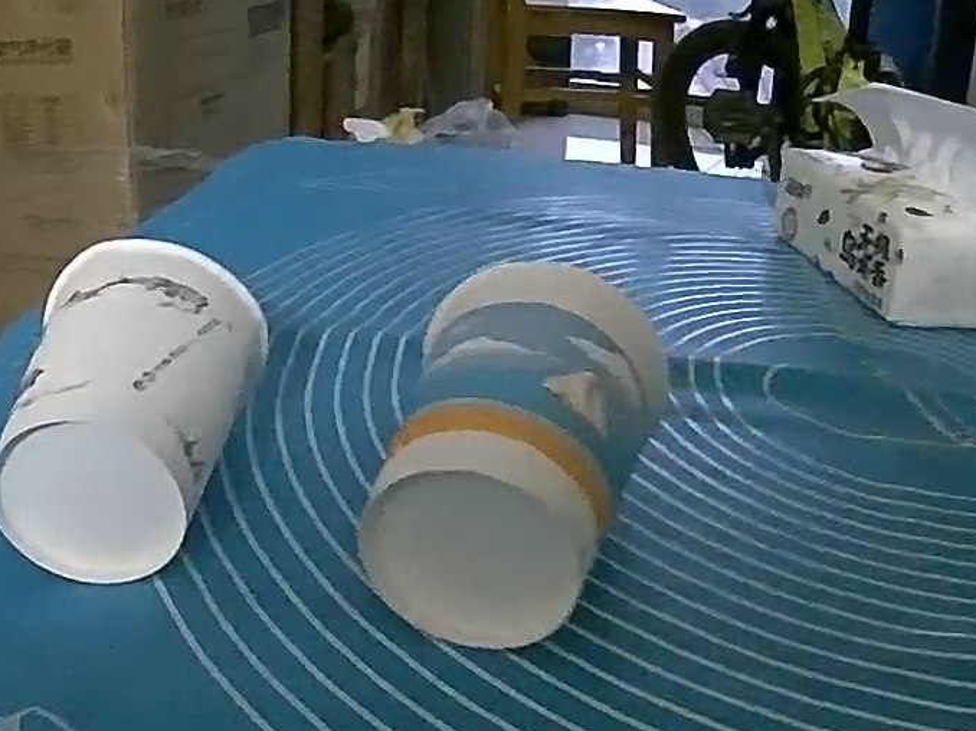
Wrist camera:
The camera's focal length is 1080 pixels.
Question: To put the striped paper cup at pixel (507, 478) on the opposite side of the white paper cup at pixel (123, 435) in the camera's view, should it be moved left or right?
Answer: Left.

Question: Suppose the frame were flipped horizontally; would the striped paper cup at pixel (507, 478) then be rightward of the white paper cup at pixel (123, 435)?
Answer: No.

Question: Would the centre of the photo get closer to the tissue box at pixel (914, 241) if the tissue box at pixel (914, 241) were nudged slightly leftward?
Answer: Yes.

